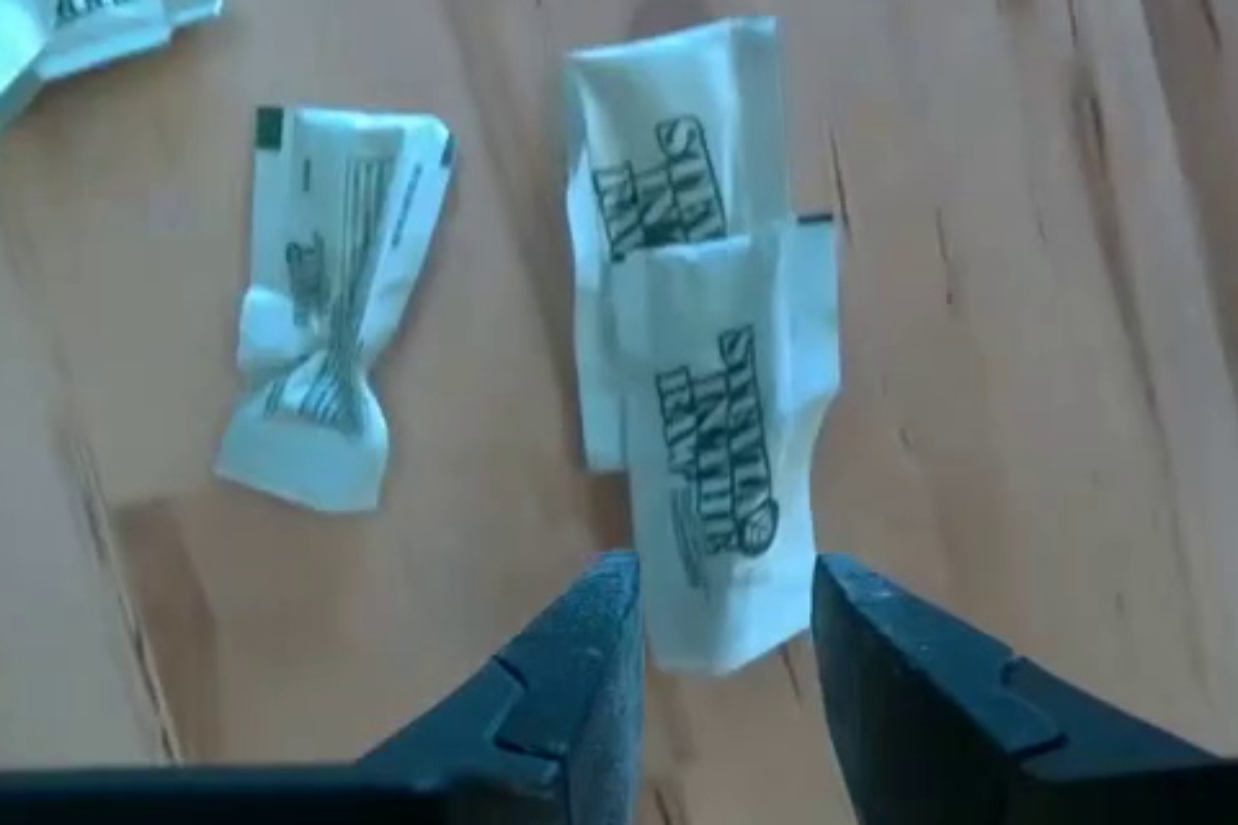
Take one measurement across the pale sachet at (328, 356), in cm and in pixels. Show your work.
True size ≈ 6.3 cm
Edge pixels: (311, 507), (357, 115)
Apparent size = √((357 − 311)² + (507 − 115)²) = 395 px
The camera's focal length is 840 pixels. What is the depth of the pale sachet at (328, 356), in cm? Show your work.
Depth = focal length × true size ÷ apparent size = 840 × 6.3 ÷ 395 = 13.4 cm
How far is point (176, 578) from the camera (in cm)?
14.3
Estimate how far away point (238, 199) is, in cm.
13.6
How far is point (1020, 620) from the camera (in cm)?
12.4
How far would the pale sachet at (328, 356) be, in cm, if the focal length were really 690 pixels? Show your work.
Depth = focal length × true size ÷ apparent size = 690 × 6.3 ÷ 395 = 11.0 cm
